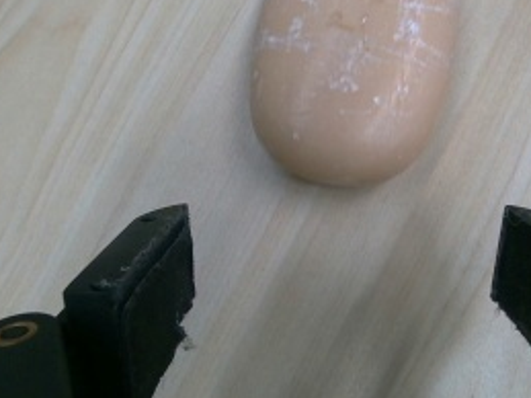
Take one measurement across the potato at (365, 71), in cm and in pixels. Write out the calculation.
Physical size ≈ 5.6 cm
Opposite edges: (252, 67), (449, 74)
Size in pixels = sqrt((449 - 252)^2 + (74 - 67)^2) = 197 px
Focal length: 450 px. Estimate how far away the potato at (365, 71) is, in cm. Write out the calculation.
Distance = focal length * physical size / size in pixels = 450 * 5.6 / 197 = 12.8 cm
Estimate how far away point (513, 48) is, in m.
0.144
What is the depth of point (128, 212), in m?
0.147
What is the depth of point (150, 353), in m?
0.075
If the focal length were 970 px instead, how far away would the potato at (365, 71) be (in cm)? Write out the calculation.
Distance = focal length * physical size / size in pixels = 970 * 5.6 / 197 = 27.6 cm
